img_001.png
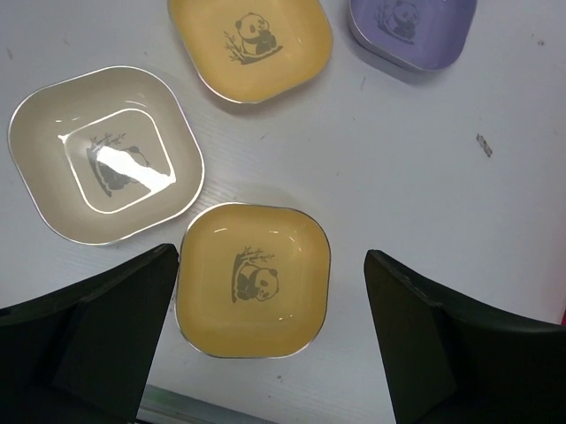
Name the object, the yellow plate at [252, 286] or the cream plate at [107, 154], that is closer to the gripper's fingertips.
The yellow plate.

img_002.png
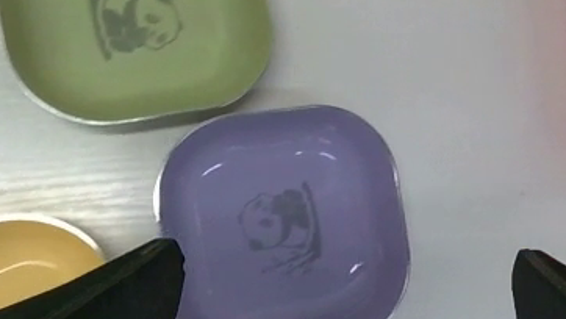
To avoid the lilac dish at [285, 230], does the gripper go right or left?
Right.

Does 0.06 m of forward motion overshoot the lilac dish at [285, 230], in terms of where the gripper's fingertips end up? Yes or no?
No.

